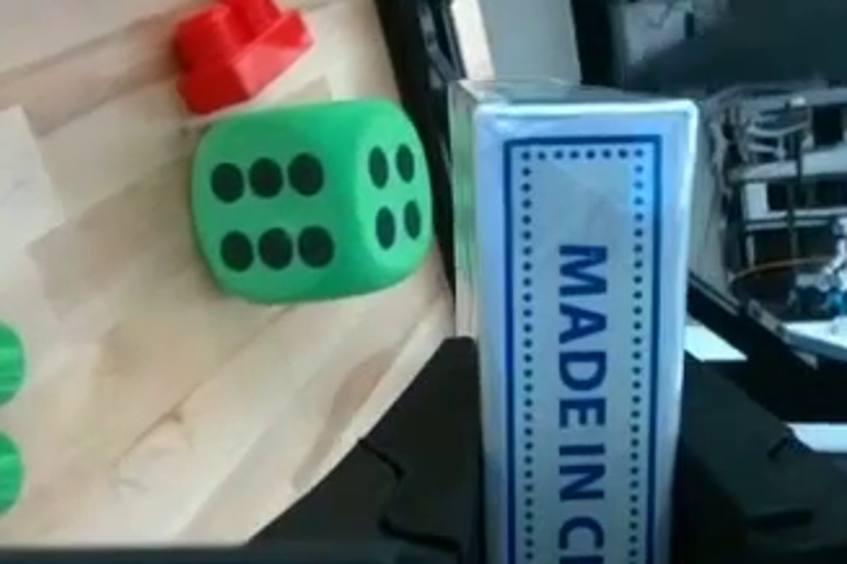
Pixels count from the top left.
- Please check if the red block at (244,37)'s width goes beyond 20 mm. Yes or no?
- Yes.
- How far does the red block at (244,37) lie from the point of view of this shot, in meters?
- Somewhere near 0.36 m.
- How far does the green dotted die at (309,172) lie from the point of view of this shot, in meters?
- Maybe 0.33 m.
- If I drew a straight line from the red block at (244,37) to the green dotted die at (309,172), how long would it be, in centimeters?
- About 7 cm apart.
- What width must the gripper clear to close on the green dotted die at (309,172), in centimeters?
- I'd put it at 10 cm.
